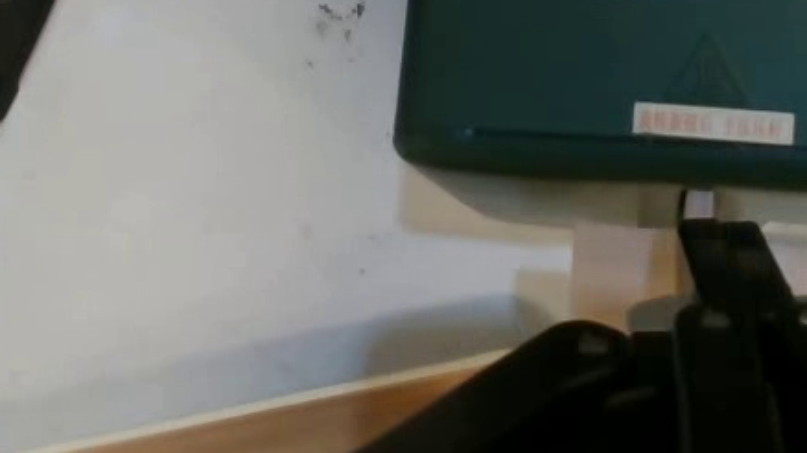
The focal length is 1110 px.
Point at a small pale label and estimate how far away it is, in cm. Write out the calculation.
Pixel: (669, 120)
Edges: (633, 118), (795, 130)
Span in the image = sqrt((795 - 633)**2 + (130 - 118)**2) = 162 px
True span ~ 3.1 cm
Distance from the camera = focal length * true span / span in the image = 1110 * 3.1 / 162 = 21.2 cm
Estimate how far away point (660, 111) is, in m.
0.22
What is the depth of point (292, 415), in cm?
35.6
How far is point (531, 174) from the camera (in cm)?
22.5
